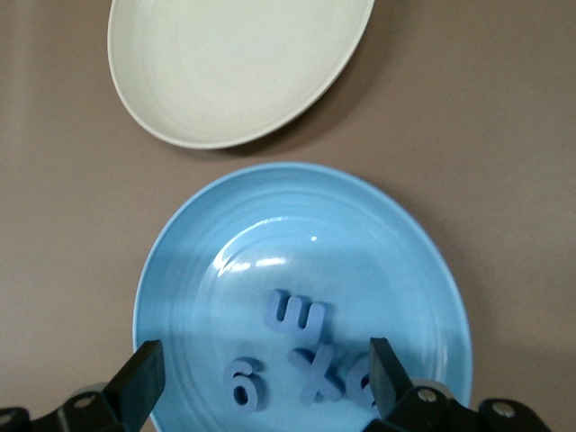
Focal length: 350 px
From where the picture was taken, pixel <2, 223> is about 13.2 inches away.
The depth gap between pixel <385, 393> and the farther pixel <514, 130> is 2.5 inches.
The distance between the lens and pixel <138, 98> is 9.9 inches.
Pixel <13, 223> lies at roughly 12.9 inches from the camera.
